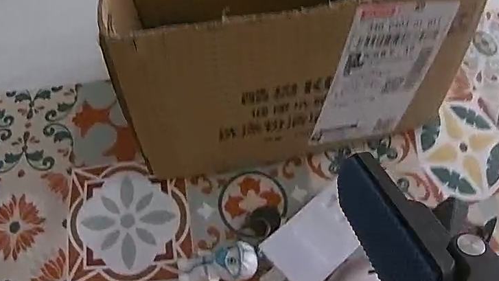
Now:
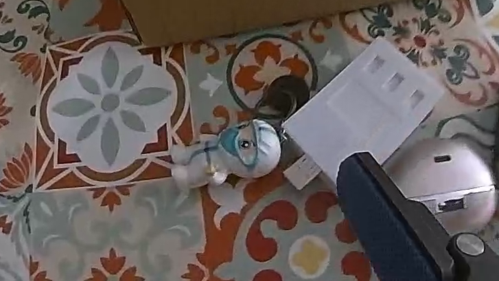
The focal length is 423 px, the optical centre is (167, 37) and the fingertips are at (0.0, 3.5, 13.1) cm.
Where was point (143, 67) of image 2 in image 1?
[153, 194]
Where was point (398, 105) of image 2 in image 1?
[345, 231]
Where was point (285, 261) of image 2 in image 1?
out of view
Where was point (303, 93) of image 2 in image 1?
[275, 220]
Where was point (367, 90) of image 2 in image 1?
[323, 221]
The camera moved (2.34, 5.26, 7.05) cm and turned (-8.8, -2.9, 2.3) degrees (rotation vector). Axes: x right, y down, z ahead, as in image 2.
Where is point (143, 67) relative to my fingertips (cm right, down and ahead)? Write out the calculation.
In image 1: (153, 194)
Lens distortion: too large to triangulate
Depth: about 25.0 cm
Right of the camera = (x - centre x) * depth / focal length = (143 - 167) * 25.0 / 423 = -1.4 cm
Down from the camera = (y - centre y) * depth / focal length = (67 - 37) * 25.0 / 423 = 1.8 cm
From the fingertips = (right, down, depth) - fingertips = (-1.4, 1.8, 25.0) - (0.0, 3.5, 13.1) = (-1.4, -1.7, 11.9) cm
Between the fingers? no
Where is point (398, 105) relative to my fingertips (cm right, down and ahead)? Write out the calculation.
In image 1: (345, 231)
Lens distortion: too large to triangulate
Depth: about 18.2 cm
Right of the camera: about 11.3 cm
Down from the camera: about 3.3 cm
From the fingertips = (right, down, depth) - fingertips = (11.3, 3.3, 18.2) - (0.0, 3.5, 13.1) = (11.3, -0.2, 5.1) cm
Between the fingers? no
